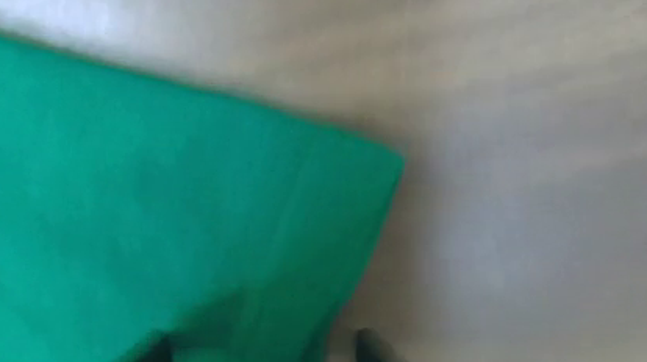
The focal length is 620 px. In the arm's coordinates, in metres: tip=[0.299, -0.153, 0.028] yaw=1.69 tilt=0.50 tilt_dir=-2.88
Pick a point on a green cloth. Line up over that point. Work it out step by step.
Green cloth: pixel (10, 211)
Where the gripper would land: (262, 339)
Error right in the image ≈ -0.059 m
Error up in the image ≈ 0.032 m
Image right, in the arm's axes = (cos(yaw), sin(yaw)) = (cos(1.69), sin(1.69)) = (-0.119, 0.993)
Image up, in the arm's axes = (-sin(yaw), cos(yaw)) = (-0.993, -0.119)
Move = error right * image right + error up * image up = -0.059 * (-0.119, 0.993) + 0.032 * (-0.993, -0.119) = (-0.025, -0.062) m
Goal = tip + move = (0.299, -0.153) + (-0.025, -0.062) = (0.274, -0.215) m
Distance to move = sqrt((-0.025)^2 + (-0.062)^2) = 0.067 m
Lined up before moving (within 0.02 m)? 0.067 >= 0.02, so no
